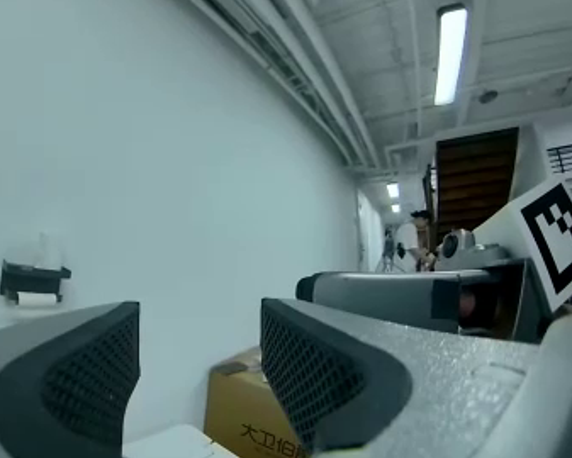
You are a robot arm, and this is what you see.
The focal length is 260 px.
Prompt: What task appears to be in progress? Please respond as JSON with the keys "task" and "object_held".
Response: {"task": "unclear; an open gripper is being moved or positioned indoors", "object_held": null}

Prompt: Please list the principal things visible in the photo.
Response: Gripper fingers, wall, cardboard box, ceiling lights, pipes, black-and-white marker, wall-mounted holder

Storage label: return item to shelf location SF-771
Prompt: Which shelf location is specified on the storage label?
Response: Shelf location SF-771

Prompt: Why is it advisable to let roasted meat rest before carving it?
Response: Resting allows the juices to redistribute, so that the meat remains moist when it is carved.

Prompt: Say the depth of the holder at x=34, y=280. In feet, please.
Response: 1.6 ft

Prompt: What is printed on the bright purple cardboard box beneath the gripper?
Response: The cardboard box is brown rather than purple, and it bears dark Chinese characters.

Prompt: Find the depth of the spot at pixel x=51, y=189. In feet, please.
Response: 1.8 ft

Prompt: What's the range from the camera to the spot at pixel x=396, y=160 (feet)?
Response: 14.6 ft

